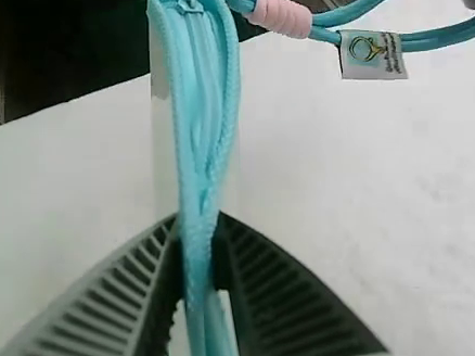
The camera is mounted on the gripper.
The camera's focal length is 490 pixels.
narrower than 6 centimeters, the small tag? Yes or no?
Yes
What distance separates the blue strap from the camera? Reply in plain English.
I'd say 53.3 centimeters.
How far into the scene is the white counter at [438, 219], counting from the camera? Reply in plain English.
Around 37.6 centimeters.
How far is the blue pouch at [201, 100] located from the blue strap at [416, 7]? Reply in plain English.
Close to 46.4 centimeters.
Compute the depth of the small tag in camera coordinates. Reply in plain English.
The camera is 24.8 centimeters from the small tag.
